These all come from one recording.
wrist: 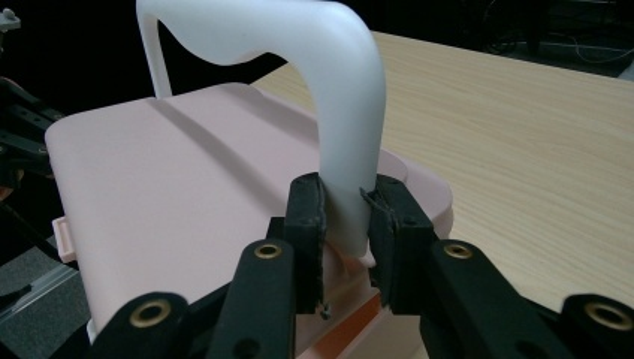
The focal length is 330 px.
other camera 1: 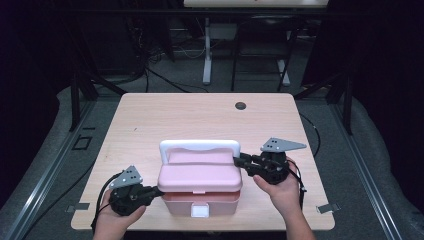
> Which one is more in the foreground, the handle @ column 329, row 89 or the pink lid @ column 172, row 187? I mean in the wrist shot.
handle
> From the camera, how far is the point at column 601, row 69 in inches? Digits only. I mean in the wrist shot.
57.6
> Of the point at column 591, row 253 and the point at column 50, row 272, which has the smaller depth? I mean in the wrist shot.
point at column 591, row 253
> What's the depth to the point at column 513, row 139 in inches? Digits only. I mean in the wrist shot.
14.9
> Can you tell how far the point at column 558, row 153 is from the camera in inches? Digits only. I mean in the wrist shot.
13.8
